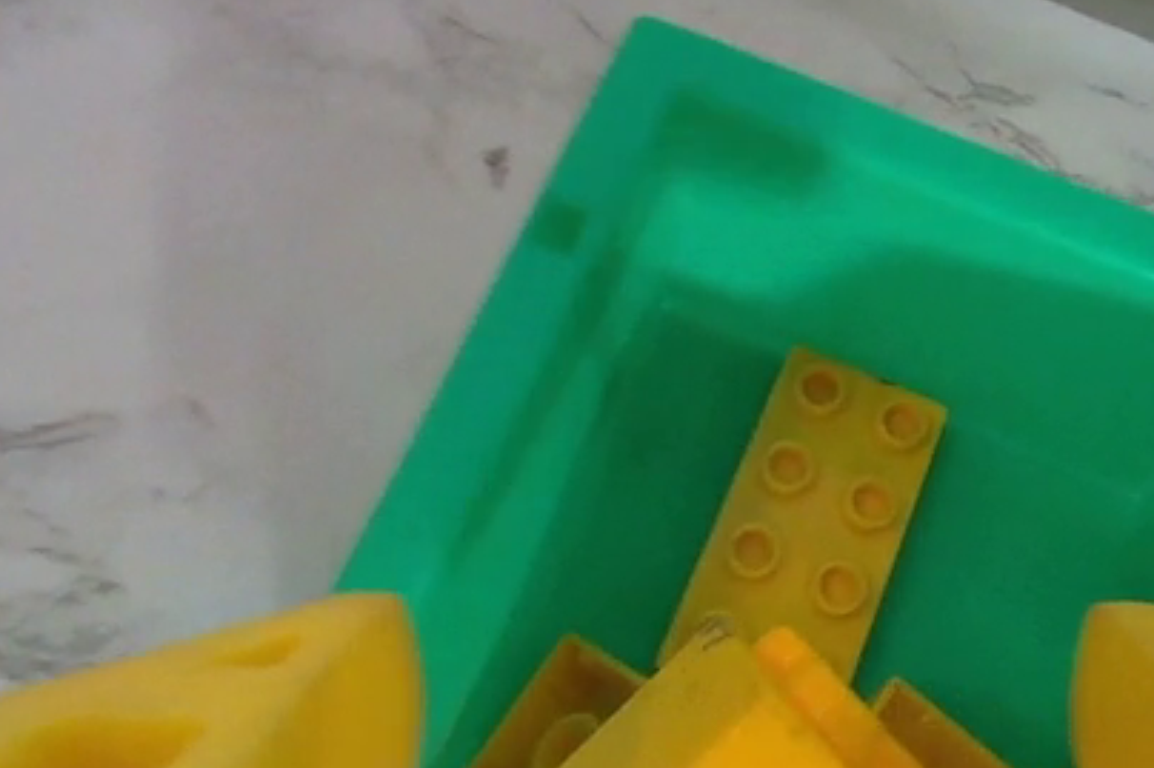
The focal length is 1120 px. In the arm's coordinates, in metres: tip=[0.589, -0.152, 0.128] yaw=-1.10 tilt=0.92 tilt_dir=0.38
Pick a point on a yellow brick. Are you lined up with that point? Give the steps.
Yellow brick: at (578, 692)
Spot straight below the gripper: (668, 719)
Offset right in the image ≈ -0.016 m
Offset up in the image ≈ 0.004 m
Image right, in the arm's axes = (cos(yaw), sin(yaw)) = (cos(-1.10), sin(-1.10)) = (0.454, -0.891)
Image up, in the arm's axes = (-sin(yaw), cos(yaw)) = (0.891, 0.454)
Move = offset right * image right + offset up * image up = -0.016 * (0.454, -0.891) + 0.004 * (0.891, 0.454) = (-0.004, 0.016) m
Target = tip + move = (0.589, -0.152) + (-0.004, 0.016) = (0.585, -0.136) m
Distance to move = sqrt((-0.004)^2 + 0.016^2) = 0.016 m
Lined up (within 0.02 m)? 0.016 < 0.02, so yes
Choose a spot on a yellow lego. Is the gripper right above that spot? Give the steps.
Yellow lego: at (801, 555)
Spot straight below the gripper: (668, 719)
Offset right in the image ≈ 0.018 m
Offset up in the image ≈ 0.024 m
Image right, in the arm's axes = (cos(yaw), sin(yaw)) = (cos(-1.10), sin(-1.10)) = (0.454, -0.891)
Image up, in the arm's axes = (-sin(yaw), cos(yaw)) = (0.891, 0.454)
Move = offset right * image right + offset up * image up = 0.018 * (0.454, -0.891) + 0.024 * (0.891, 0.454) = (0.030, -0.005) m
Target = tip + move = (0.589, -0.152) + (0.030, -0.005) = (0.619, -0.157) m
Distance to move = sqrt(0.030^2 + (-0.005)^2) = 0.030 m
Lined up (within 0.02 m)? 0.030 >= 0.02, so no
